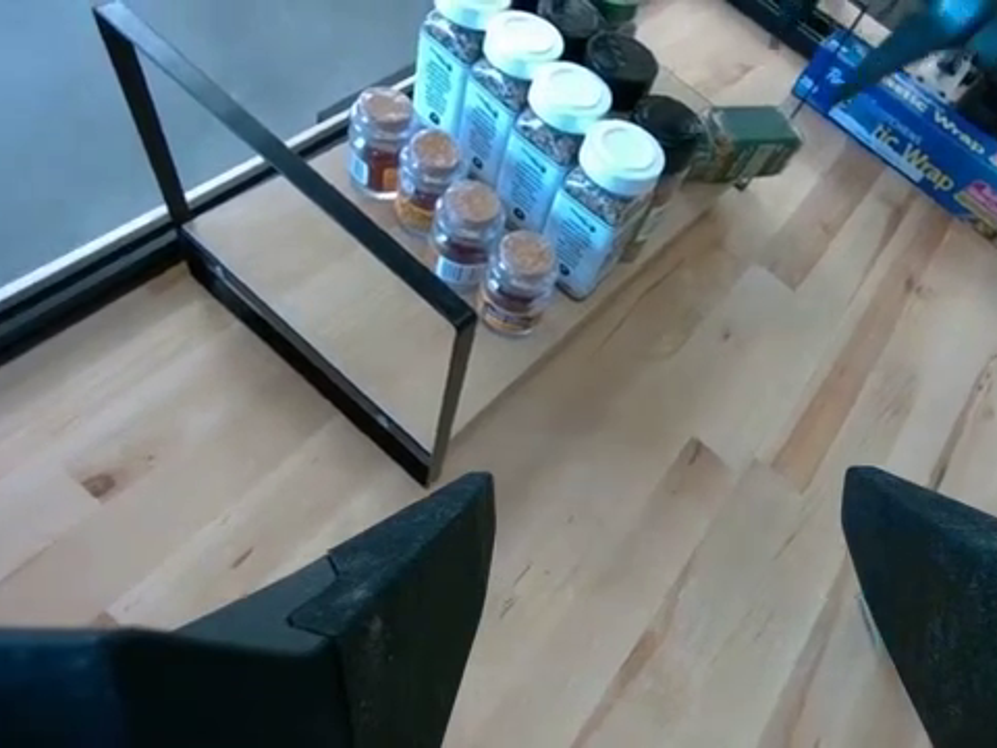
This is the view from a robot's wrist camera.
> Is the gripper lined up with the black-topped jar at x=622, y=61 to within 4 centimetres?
no
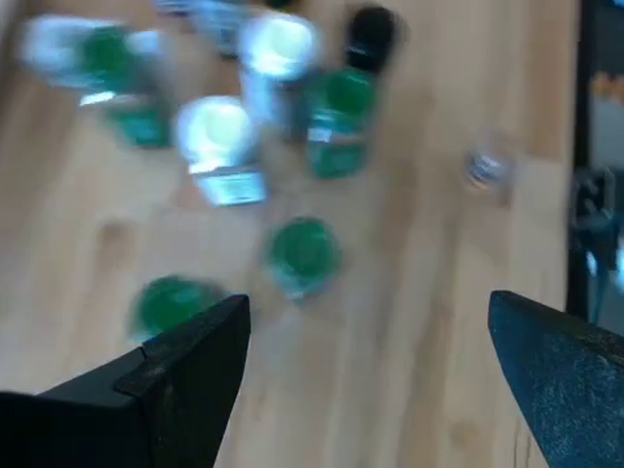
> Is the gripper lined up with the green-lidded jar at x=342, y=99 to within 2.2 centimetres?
no
